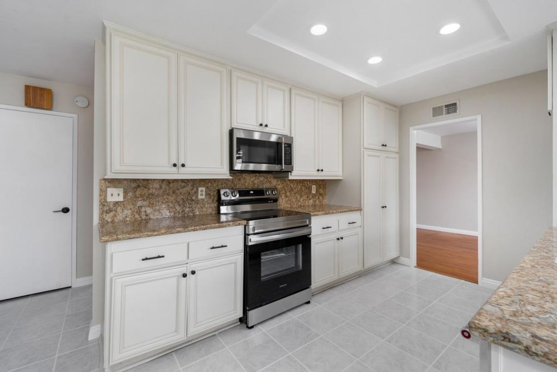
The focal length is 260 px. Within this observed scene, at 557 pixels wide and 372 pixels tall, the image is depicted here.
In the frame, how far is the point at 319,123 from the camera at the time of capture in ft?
10.9

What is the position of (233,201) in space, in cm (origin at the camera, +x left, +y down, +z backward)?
(49, 17, -281)

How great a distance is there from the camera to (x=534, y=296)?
0.78 m

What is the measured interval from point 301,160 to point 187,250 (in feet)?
5.66

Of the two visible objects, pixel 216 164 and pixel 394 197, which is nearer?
pixel 216 164

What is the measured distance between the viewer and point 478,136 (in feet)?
10.3

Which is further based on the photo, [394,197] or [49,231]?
[394,197]

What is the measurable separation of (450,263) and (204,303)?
148 inches

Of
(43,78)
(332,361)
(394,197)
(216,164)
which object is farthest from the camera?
(394,197)

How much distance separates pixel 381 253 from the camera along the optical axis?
11.8 feet

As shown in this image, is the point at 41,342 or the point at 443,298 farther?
the point at 443,298

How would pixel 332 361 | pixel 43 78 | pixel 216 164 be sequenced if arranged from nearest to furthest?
pixel 332 361 < pixel 216 164 < pixel 43 78

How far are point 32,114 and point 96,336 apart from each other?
250 centimetres

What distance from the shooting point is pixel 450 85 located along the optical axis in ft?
10.2

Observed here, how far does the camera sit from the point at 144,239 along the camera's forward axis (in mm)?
1767

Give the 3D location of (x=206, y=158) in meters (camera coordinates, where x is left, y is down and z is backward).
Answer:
(0.66, -0.25, -2.37)

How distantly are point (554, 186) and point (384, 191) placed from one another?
6.04 feet

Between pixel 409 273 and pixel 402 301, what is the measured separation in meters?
0.95

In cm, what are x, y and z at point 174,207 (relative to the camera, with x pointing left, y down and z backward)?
(102, 21, -254)

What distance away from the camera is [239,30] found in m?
2.02

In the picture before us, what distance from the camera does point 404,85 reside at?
3.12m

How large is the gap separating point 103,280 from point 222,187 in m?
1.31

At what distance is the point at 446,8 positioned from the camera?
189 centimetres
